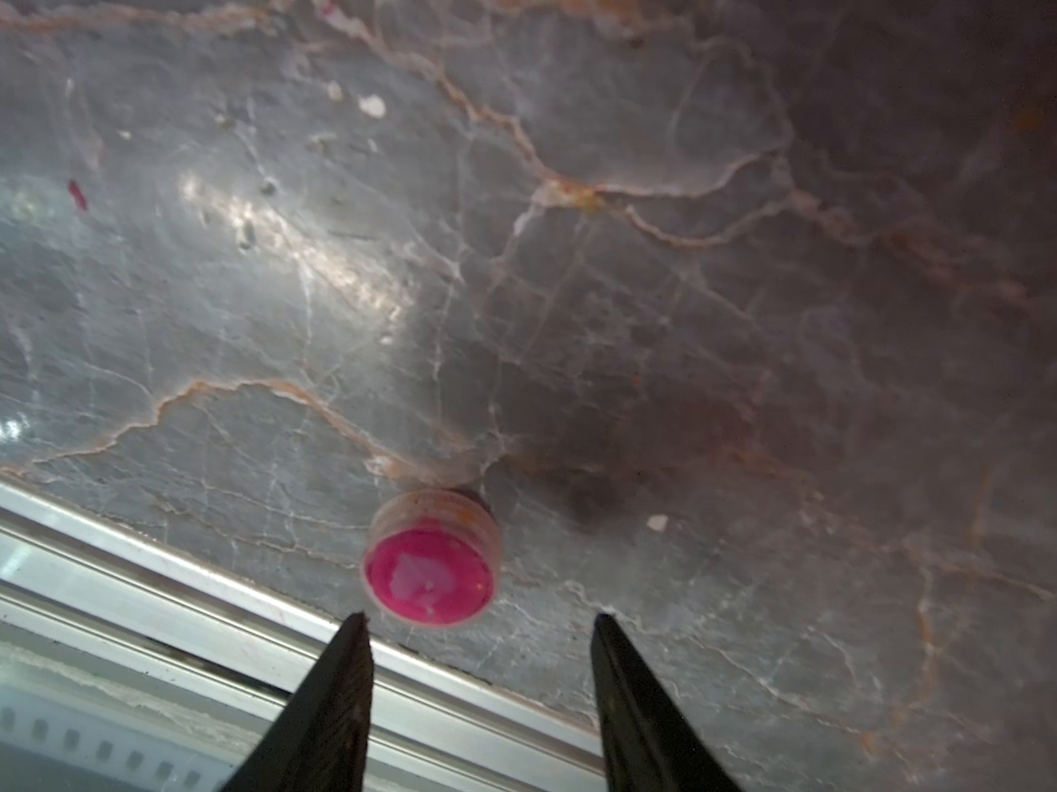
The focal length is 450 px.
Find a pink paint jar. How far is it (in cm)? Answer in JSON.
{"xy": [433, 557], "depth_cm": 10.3}
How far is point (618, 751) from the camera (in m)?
0.065
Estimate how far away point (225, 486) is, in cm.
11.1
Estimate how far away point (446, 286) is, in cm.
8.6
